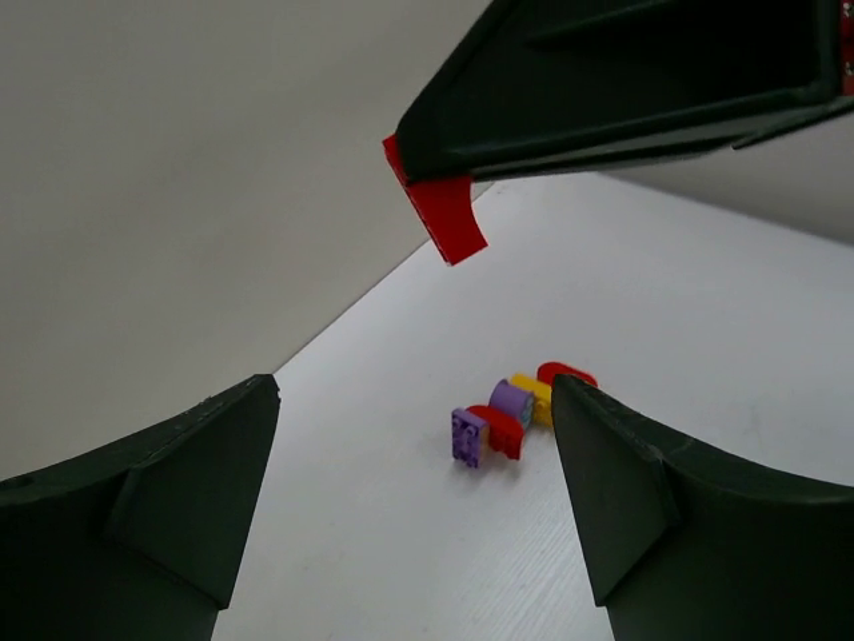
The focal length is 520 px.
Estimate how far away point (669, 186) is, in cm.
76.8
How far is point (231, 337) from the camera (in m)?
0.573
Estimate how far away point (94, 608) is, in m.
0.073
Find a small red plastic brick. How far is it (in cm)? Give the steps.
Pixel: (505, 430)
Edges: (488, 443), (503, 414)
Apparent size = √((503 - 488)² + (443 - 414)²) = 33 px
Actual size ≈ 3.1 cm
Depth = focal length × actual size / apparent size = 520 × 3.1 / 33 = 48.8 cm
